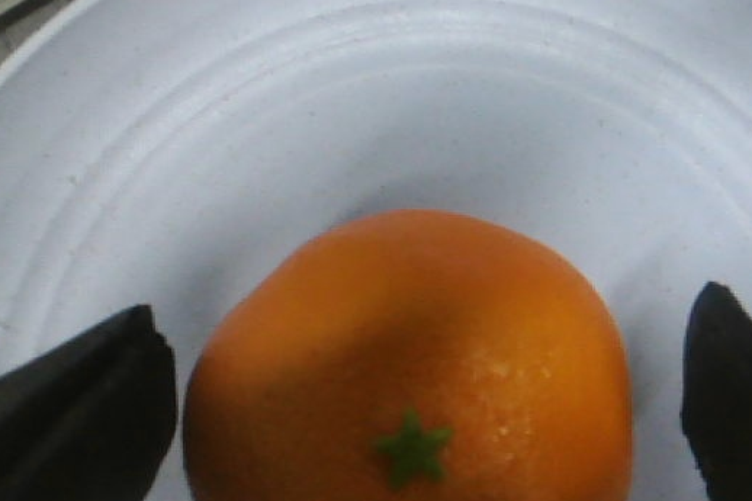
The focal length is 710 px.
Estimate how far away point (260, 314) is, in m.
0.11
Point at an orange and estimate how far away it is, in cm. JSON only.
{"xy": [410, 407], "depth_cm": 9.8}
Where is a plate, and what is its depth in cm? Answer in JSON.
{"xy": [561, 70], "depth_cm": 17.9}
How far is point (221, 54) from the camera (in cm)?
16.5
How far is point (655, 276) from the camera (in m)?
0.17
